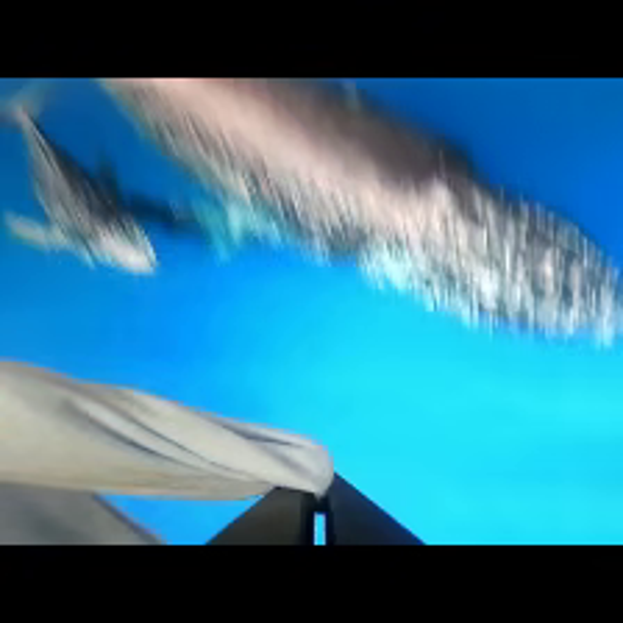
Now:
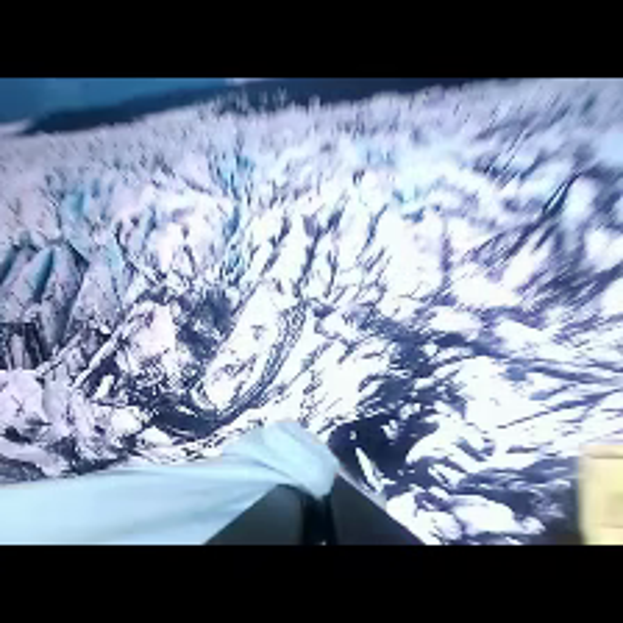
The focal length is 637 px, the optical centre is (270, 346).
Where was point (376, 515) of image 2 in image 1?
on the gripper
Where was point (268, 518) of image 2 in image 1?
on the gripper
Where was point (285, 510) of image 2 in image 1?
on the gripper
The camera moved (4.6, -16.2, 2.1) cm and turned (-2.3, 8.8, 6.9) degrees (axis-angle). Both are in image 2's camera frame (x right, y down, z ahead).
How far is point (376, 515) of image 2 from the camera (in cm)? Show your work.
In image 1: it moves with the camera, so can't triangulate
Depth ≈ 13.1 cm
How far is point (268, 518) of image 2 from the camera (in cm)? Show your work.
In image 1: it moves with the camera, so can't triangulate
Depth ≈ 12.7 cm
